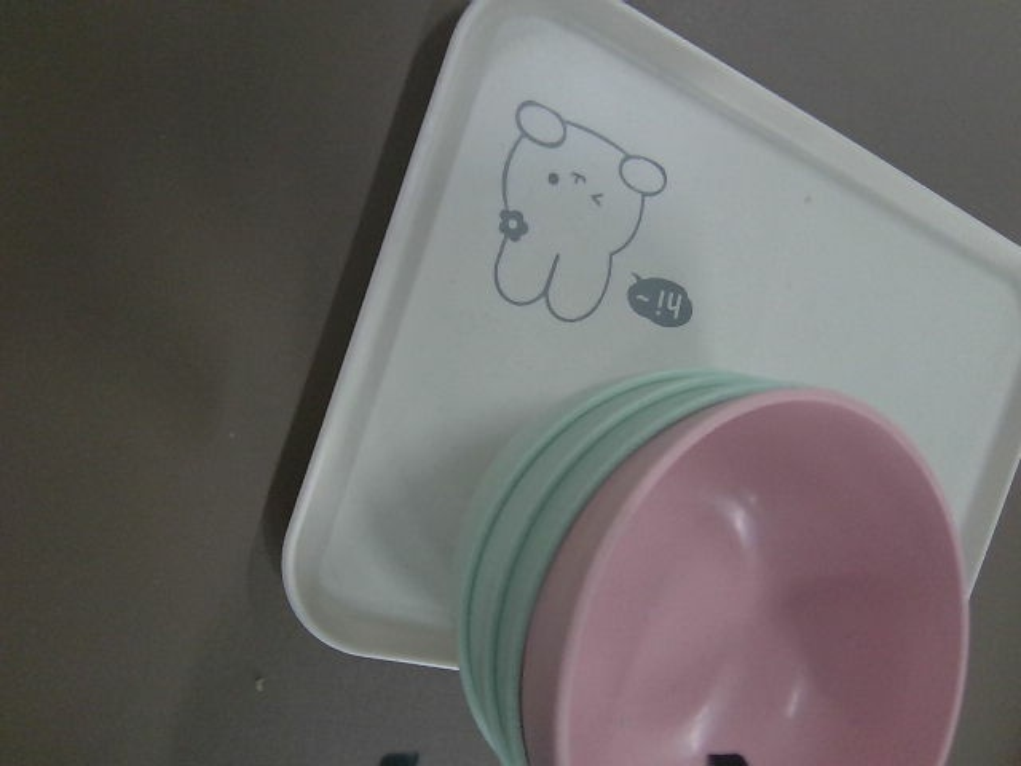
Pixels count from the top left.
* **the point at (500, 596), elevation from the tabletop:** 69 millimetres
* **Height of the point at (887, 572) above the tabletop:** 80 millimetres
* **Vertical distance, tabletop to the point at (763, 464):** 58 millimetres
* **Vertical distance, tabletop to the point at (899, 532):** 85 millimetres
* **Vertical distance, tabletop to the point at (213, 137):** 0 millimetres
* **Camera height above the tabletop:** 231 millimetres
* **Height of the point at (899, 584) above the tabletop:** 83 millimetres
